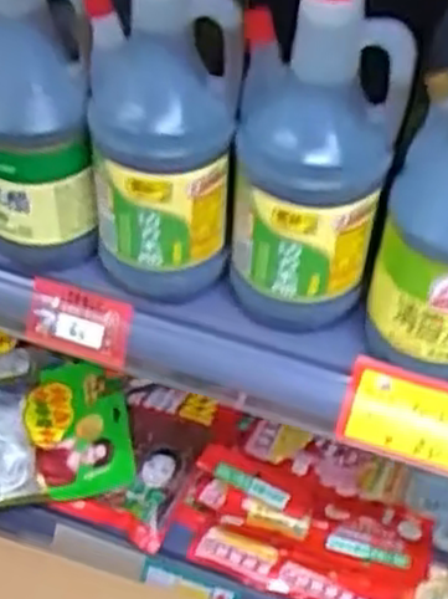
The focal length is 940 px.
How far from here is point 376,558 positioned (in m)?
0.835

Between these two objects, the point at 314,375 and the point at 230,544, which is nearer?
the point at 314,375

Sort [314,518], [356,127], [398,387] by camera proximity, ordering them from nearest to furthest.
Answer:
[356,127] < [398,387] < [314,518]

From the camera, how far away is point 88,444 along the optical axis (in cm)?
90.3

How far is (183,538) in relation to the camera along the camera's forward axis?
878 mm

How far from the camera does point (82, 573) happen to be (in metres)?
0.703

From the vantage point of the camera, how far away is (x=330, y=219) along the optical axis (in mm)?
531

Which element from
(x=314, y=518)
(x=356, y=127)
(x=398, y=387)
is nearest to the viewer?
(x=356, y=127)

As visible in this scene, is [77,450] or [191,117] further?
[77,450]

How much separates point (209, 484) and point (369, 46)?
1.647ft

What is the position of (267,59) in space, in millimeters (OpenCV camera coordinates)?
(23, -127, 521)

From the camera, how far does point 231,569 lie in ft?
2.821

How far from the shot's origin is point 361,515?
0.854 m

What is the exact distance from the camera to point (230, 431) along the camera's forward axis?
2.978 ft

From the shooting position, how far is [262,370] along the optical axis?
61.0 centimetres

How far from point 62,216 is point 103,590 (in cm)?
28.6

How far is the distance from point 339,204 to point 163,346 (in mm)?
164

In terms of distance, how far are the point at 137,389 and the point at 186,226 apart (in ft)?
1.287

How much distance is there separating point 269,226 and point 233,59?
9.3cm

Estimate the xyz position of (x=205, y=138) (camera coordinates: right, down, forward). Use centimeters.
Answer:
(-1.1, -9.1, 54.7)

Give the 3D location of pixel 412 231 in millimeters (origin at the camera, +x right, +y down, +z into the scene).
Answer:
(100, -35, 513)

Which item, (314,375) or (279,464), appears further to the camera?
(279,464)

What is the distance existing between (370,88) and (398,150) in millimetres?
38
